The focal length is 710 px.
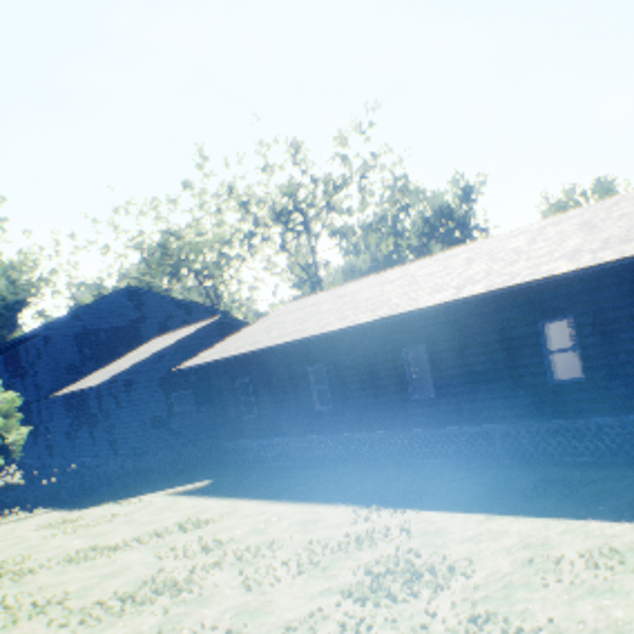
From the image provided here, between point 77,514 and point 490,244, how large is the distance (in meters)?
16.9

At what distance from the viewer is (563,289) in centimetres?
1653

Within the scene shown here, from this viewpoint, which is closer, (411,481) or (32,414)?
(411,481)

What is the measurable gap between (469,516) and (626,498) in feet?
9.73

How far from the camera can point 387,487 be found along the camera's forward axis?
18.5m

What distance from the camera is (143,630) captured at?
1077cm

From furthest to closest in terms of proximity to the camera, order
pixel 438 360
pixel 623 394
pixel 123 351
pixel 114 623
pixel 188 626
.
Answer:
pixel 123 351, pixel 438 360, pixel 623 394, pixel 114 623, pixel 188 626

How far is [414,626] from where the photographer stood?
8479 mm

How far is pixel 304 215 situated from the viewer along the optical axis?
58.9 m

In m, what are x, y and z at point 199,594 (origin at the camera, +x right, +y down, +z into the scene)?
(-1.95, 4.77, 11.98)

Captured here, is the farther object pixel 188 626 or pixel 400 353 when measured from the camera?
pixel 400 353

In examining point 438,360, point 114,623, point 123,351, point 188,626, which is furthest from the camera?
point 123,351

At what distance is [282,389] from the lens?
1049 inches

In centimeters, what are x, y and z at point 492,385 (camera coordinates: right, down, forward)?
(472, 186, 1854)

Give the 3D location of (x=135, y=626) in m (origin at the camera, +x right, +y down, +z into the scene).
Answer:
(-2.81, 4.89, 11.09)

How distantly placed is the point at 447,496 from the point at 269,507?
212 inches

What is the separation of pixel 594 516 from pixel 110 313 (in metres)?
35.4

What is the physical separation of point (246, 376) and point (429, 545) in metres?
17.2

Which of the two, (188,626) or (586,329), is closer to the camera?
(188,626)

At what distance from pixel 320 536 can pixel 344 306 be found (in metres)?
11.6

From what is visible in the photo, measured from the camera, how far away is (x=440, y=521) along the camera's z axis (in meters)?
13.7

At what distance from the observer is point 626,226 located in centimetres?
1631

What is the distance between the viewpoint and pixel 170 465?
3275 cm
